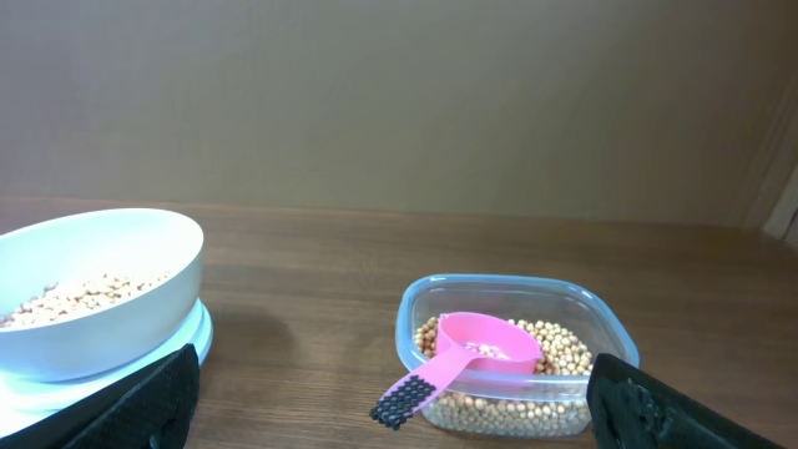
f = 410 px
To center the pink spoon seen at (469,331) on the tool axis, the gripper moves 6 cm to the right and 14 cm down.
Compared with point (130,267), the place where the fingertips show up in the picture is lower.
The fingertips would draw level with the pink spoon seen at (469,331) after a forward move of 19 cm.
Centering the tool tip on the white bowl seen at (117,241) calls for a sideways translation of 26 cm to the left.
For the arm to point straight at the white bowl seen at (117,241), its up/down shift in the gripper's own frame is 10 cm down.
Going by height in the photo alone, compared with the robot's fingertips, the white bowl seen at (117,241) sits higher.
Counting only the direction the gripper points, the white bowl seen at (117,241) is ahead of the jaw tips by 26 cm.
